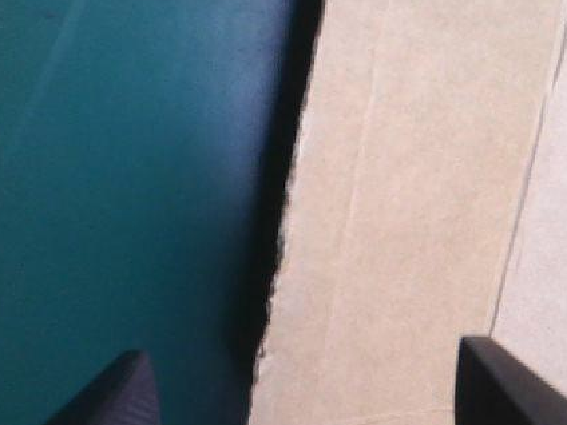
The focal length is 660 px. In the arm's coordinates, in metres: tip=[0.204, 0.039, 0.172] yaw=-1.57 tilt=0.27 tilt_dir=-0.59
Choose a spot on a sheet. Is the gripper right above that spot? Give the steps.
Sheet: at (411, 199)
Spot straight below the gripper: (254, 273)
Gap right in the image: about 0.053 m
Gap up in the image: about 0.023 m
Image right, in the arm's axes = (cos(yaw), sin(yaw)) = (cos(-1.57), sin(-1.57)) = (0.001, -1.000)
Image up, in the arm's axes = (-sin(yaw), cos(yaw)) = (1.000, 0.001)
Move = gap right * image right + gap up * image up = 0.053 * (0.001, -1.000) + 0.023 * (1.000, 0.001) = (0.023, -0.053) m
Target = tip + move = (0.204, 0.039) + (0.023, -0.053) = (0.227, -0.014) m
Length of the move = sqrt(0.023^2 + (-0.053)^2) = 0.058 m
Lined up (within 0.02 m)? 0.058 >= 0.02, so no
